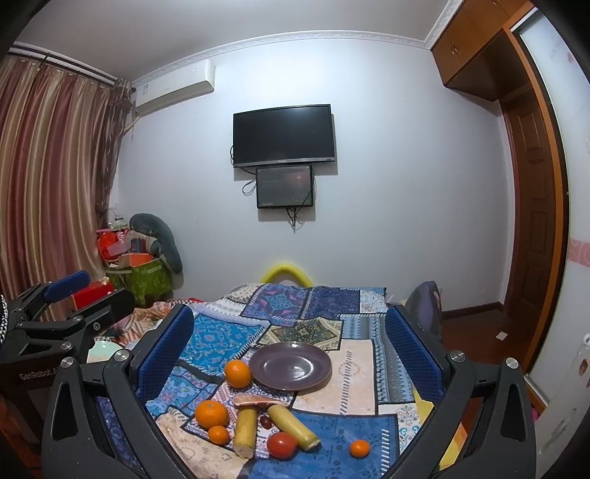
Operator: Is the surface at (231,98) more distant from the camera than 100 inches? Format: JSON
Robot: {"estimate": false}
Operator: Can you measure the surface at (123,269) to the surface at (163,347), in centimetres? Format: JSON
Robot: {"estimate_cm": 176}
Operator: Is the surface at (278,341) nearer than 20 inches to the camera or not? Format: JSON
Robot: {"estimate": false}
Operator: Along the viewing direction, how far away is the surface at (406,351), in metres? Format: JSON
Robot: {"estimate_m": 0.09}
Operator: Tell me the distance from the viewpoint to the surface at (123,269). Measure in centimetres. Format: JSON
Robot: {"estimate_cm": 138}
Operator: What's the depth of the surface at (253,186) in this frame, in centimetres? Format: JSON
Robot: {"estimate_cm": 163}
